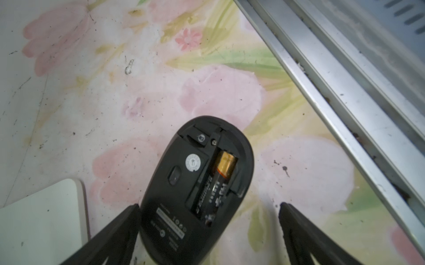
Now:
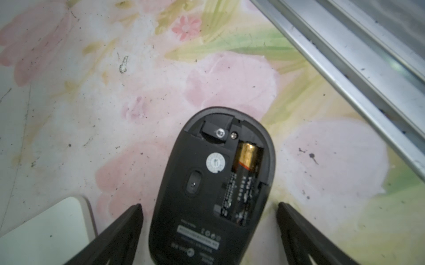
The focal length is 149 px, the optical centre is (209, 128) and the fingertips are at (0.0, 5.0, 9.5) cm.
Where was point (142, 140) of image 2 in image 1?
[136, 136]
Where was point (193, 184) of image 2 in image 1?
[174, 178]
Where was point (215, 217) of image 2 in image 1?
[185, 210]
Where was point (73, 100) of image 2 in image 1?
[82, 93]
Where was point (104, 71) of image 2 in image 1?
[112, 71]
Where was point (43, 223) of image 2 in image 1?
[43, 199]
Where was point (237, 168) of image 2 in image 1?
[214, 173]
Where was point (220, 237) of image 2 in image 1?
[186, 229]
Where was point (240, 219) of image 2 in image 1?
[209, 220]
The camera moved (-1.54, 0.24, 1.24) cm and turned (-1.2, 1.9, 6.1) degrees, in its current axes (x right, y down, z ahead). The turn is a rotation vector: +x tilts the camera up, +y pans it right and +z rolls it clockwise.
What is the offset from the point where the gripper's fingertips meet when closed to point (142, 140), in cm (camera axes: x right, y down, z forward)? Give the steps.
Same point in image 1: (136, 136)
Lens distortion: small
With the camera's turn undone = (136, 136) rotated by (1.2, -1.9, -6.1) degrees = (131, 141)
Parallax in x = 131 - 142 = -11 px
Pixels from centre = 131 - 209 = -78 px
Depth = (focal length * move right - pixels from centre * move ahead) / parallax = (149 * (-1.54) - (-78) * 1.24) / (-11) = (-229.46 - (-96.72)) / (-11) = -132.74 / (-11) = 12.1 cm
Right of the camera = (x - centre x) * depth / focal length = (142 - 209) * 12.1 / 149 = -5.4 cm
Down from the camera = (y - centre y) * depth / focal length = (140 - 128) * 12.1 / 149 = 1.0 cm
From the fingertips = (right, down, depth) - fingertips = (-5.4, 1.0, 12.1) - (0.0, 5.0, 9.5) = (-5.4, -4.0, 2.6) cm
If I closed now, would that point be between the fingertips? no
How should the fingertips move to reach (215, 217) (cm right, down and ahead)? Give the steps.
Same point in image 1: (185, 210)
Lens distortion: small
With the camera's turn undone = (185, 210) rotated by (1.2, -1.9, -6.1) degrees = (189, 209)
Parallax in x = 189 - 215 = -26 px
Pixels from centre = 189 - 209 = -20 px
Depth = (focal length * move right - pixels from centre * move ahead) / parallax = (149 * (-1.54) - (-20) * 1.24) / (-26) = (-229.46 - (-24.8)) / (-26) = -204.66 / (-26) = 7.9 cm
Right of the camera: about 0.3 cm
Down from the camera: about 4.4 cm
From the fingertips = (right, down, depth) - fingertips = (0.3, 4.4, 7.9) - (0.0, 5.0, 9.5) = (0.3, -0.6, -1.6) cm
If I closed now, would that point be between the fingertips? maybe
